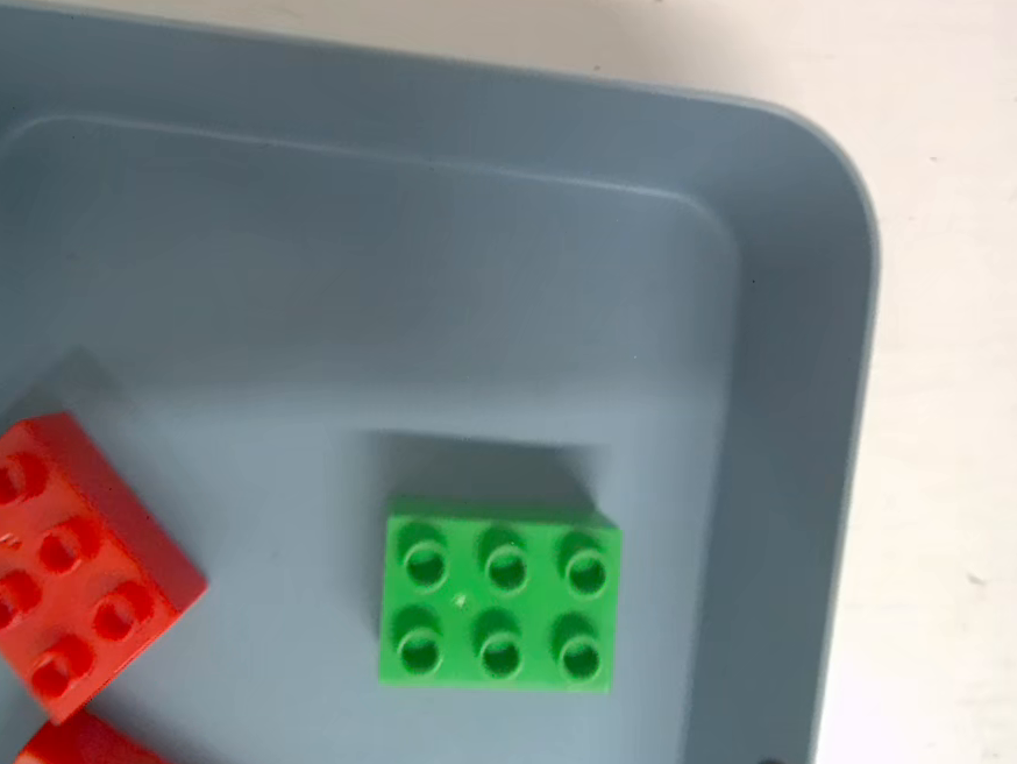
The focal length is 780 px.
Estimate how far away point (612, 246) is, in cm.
17.7
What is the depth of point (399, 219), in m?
0.17
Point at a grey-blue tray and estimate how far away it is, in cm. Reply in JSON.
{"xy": [350, 276], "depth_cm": 17.4}
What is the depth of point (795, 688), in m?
0.15
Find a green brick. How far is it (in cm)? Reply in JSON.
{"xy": [498, 601], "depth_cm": 15.9}
